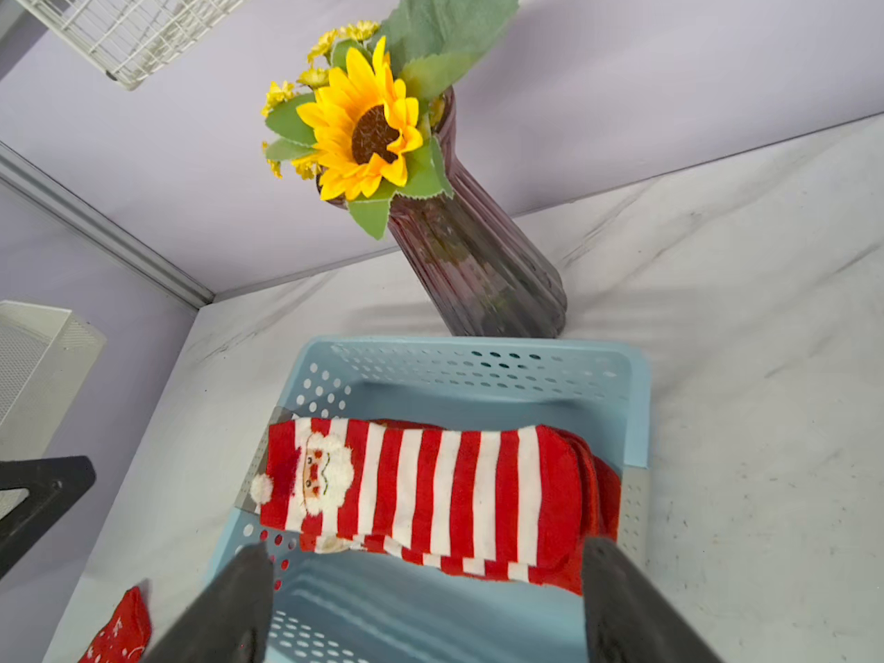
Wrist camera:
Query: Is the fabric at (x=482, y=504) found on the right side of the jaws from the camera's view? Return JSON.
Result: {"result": true}
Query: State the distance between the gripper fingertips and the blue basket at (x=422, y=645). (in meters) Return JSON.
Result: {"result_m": 0.288}
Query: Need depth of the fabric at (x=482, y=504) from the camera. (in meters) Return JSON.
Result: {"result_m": 0.301}
